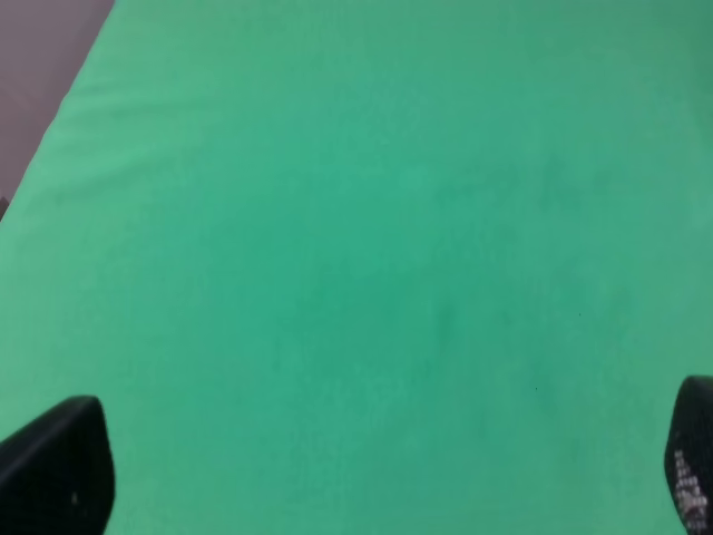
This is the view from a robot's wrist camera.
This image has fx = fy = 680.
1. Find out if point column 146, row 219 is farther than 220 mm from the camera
yep
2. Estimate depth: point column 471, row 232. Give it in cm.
41.9 cm, roughly.
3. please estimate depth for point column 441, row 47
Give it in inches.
It's roughly 19.7 in from the lens.
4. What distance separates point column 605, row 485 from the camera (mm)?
344 mm from the camera.
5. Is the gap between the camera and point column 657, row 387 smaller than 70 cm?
yep
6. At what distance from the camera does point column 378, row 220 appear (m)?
Estimated at 0.419 m.
